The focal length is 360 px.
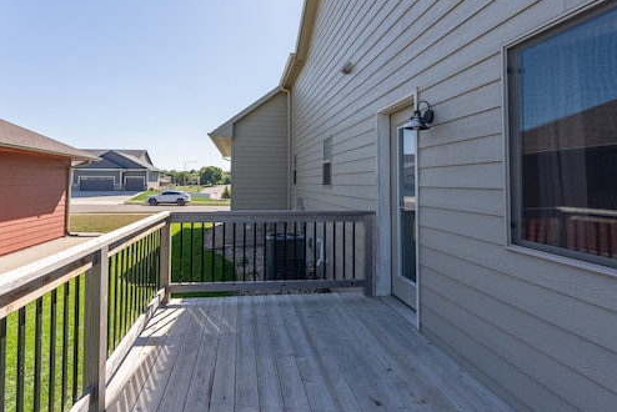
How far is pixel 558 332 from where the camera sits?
63.0 inches

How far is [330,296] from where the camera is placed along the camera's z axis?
391cm

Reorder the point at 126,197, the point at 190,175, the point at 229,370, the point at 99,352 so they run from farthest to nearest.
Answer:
the point at 190,175
the point at 126,197
the point at 229,370
the point at 99,352

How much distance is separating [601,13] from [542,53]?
30 cm

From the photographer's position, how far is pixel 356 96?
15.0 feet

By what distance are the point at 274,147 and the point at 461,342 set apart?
324 inches

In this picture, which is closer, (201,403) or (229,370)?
(201,403)

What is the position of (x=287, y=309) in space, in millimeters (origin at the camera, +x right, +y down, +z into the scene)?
(-199, 1012, 3546)

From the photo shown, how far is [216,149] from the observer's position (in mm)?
13194

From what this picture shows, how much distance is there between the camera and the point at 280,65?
1101 centimetres

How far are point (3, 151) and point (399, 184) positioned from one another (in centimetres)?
869

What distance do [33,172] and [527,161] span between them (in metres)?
10.8

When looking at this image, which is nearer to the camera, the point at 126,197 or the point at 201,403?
the point at 201,403

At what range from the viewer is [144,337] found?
282 centimetres

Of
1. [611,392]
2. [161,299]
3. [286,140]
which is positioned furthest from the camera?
[286,140]

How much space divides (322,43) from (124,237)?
17.4ft

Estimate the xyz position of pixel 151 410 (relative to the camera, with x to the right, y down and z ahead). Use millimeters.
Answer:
(-812, 1061, 1884)

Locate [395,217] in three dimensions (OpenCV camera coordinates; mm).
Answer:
(899, 123, 3723)

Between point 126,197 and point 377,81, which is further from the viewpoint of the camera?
point 126,197

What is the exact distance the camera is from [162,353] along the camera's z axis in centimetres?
255

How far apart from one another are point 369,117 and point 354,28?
4.77 feet

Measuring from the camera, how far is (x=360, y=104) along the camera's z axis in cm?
443

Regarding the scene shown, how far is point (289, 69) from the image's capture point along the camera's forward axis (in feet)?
28.2
